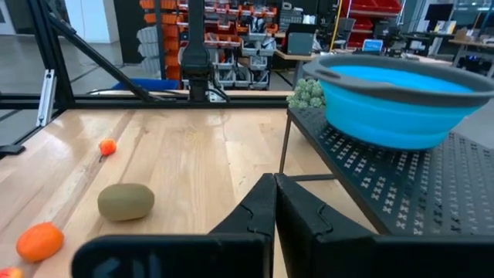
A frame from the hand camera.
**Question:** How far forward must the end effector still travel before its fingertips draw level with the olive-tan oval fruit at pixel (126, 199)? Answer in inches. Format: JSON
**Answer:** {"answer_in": 7.3}

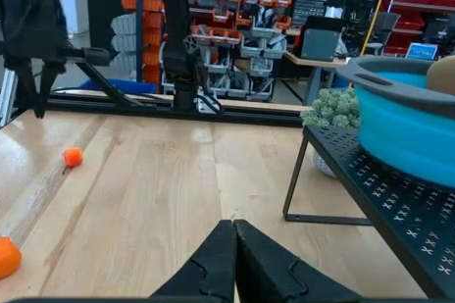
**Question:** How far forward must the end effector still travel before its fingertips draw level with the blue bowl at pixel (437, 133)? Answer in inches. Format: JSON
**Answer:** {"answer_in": 5.0}

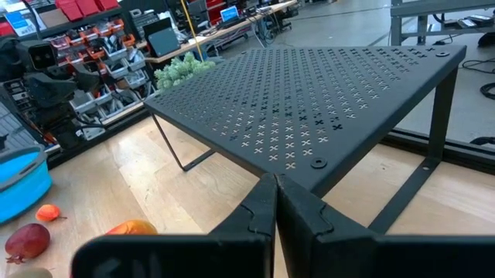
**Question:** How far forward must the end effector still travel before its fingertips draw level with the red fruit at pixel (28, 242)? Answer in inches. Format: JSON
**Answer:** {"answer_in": 7.1}

